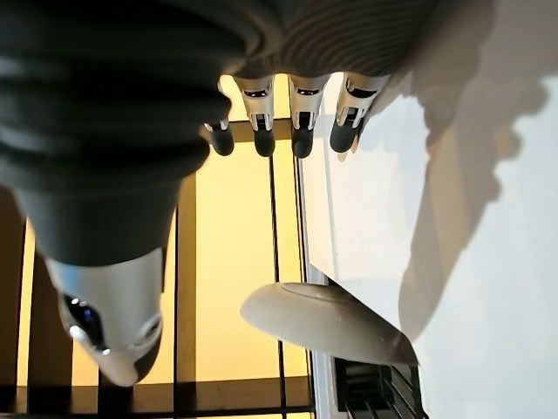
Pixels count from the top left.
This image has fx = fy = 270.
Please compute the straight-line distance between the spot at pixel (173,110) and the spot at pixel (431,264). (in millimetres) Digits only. 79
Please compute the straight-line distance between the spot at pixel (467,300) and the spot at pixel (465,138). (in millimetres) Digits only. 38
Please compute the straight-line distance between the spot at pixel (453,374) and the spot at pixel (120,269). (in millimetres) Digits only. 89
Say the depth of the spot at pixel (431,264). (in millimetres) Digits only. 81
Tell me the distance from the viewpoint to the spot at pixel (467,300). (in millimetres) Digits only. 66
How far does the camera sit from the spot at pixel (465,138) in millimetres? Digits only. 63
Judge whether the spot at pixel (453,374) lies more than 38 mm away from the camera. yes
